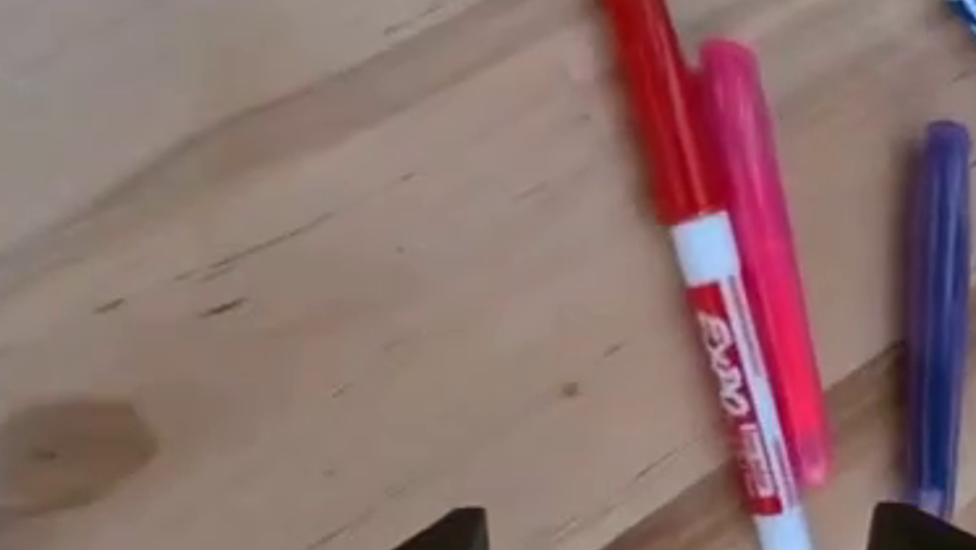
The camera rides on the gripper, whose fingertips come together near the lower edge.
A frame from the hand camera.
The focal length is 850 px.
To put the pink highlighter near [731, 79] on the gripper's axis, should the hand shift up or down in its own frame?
up

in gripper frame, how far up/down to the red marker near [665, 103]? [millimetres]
51 mm up

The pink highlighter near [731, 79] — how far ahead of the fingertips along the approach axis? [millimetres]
71 mm

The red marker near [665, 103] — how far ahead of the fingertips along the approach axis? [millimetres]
66 mm

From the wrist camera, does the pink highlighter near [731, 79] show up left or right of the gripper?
right

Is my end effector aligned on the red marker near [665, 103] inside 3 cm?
no

